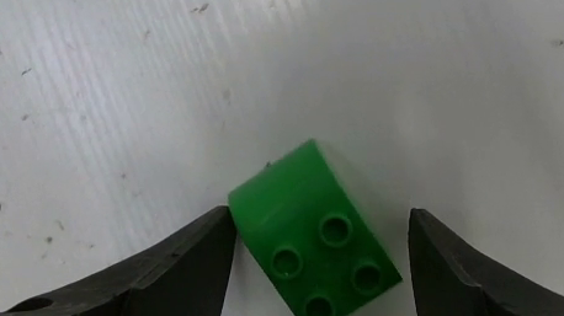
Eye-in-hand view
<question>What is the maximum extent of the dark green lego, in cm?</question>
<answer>4.7 centimetres</answer>
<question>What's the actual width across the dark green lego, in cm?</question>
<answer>2.9 centimetres</answer>
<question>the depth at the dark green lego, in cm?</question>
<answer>12.8 centimetres</answer>
